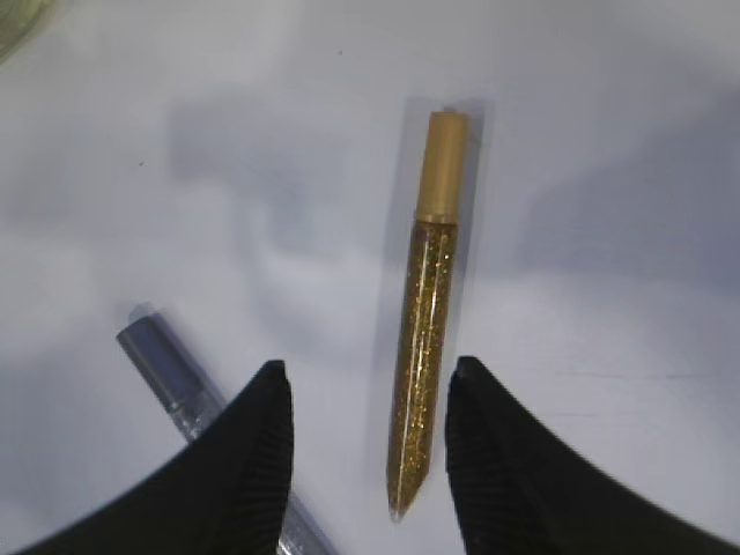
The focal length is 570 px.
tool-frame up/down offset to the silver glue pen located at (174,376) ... 0.04 m down
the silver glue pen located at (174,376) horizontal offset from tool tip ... 0.06 m to the left
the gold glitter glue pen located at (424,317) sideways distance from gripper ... 0.02 m to the right
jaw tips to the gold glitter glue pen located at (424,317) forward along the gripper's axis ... 0.05 m
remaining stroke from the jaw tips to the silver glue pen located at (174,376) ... 0.06 m
